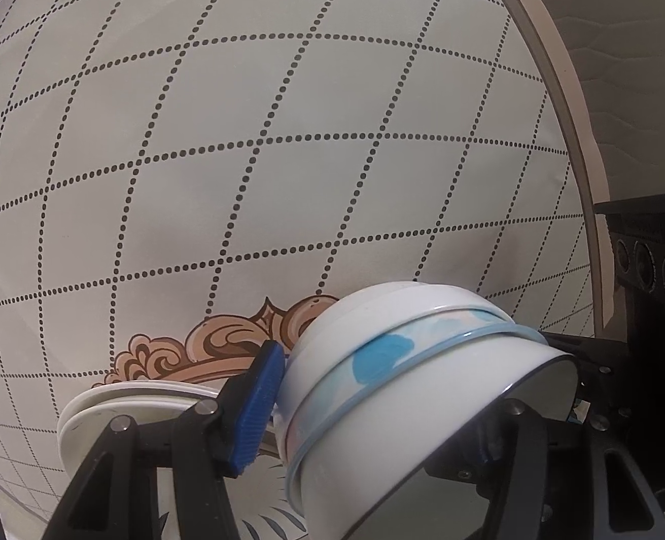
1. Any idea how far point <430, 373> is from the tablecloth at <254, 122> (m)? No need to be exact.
About 0.13 m.
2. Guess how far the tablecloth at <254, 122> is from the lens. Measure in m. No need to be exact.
0.13 m, roughly.
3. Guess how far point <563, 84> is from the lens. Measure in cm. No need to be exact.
Close to 17 cm.
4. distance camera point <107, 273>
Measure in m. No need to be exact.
That's 0.14 m.
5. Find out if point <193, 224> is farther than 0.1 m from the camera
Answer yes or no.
Yes.
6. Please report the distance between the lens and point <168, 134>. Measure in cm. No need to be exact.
Roughly 12 cm.
